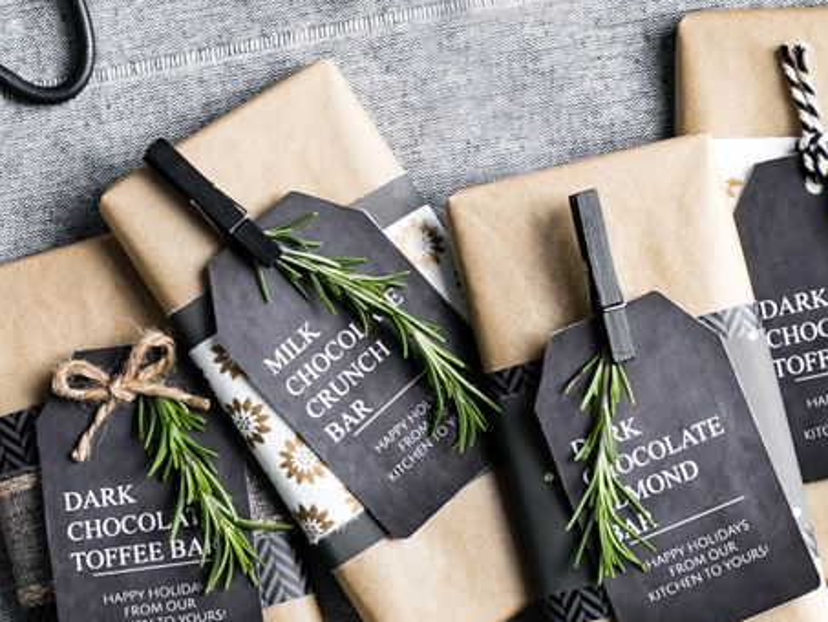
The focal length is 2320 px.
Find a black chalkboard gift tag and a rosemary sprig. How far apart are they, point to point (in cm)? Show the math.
Black chalkboard gift tag: at (682, 478), depth ≈ 71.4 cm
Rosemary sprig: at (384, 308), depth ≈ 71.2 cm
Gap across the image ≈ 10.6 cm
Depth gap = 71.4 - 71.2 = 0.2 cm
Straight-line distance = sqrt(gap across the image^2 + depth gap^2) = sqrt(10.6^2 + 0.2^2) = 10.6 cm
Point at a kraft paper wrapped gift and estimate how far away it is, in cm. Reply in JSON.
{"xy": [520, 330], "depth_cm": 71.6}
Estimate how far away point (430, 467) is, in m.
0.720
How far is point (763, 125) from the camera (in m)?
0.739
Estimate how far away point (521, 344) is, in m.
0.717
